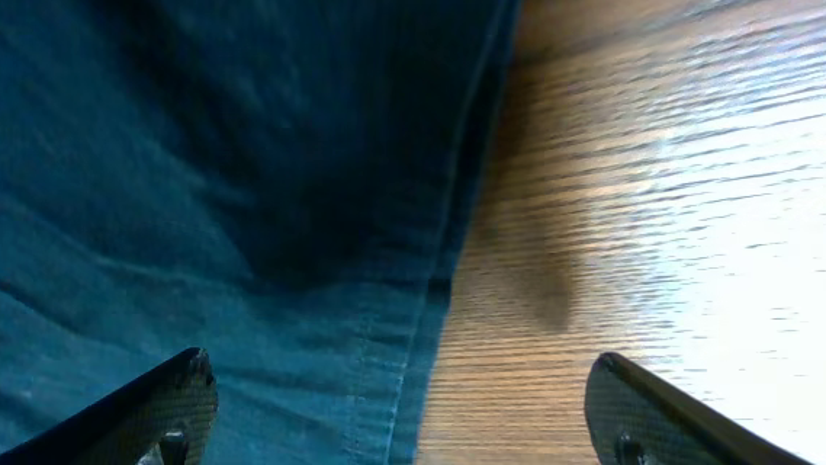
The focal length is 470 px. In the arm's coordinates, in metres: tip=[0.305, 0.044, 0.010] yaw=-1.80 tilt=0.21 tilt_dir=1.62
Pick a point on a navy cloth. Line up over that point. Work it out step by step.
Navy cloth: pixel (219, 100)
Going straight down, the gripper lands at: (418, 306)
Error right in the image ≈ -0.043 m
Error up in the image ≈ 0.047 m
Image right, in the arm's axes = (cos(yaw), sin(yaw)) = (cos(-1.80), sin(-1.80)) = (-0.227, -0.974)
Image up, in the arm's axes = (-sin(yaw), cos(yaw)) = (0.974, -0.227)
Move = error right · image right + error up · image up = -0.043 · (-0.227, -0.974) + 0.047 · (0.974, -0.227) = (0.056, 0.031) m
Goal = tip + move = (0.305, 0.044) + (0.056, 0.031) = (0.361, 0.075) m
Distance to move = √(0.056² + 0.031²) = 0.064 m
Lined up before the move (within 0.02 m)? 0.064 ≥ 0.02, so no
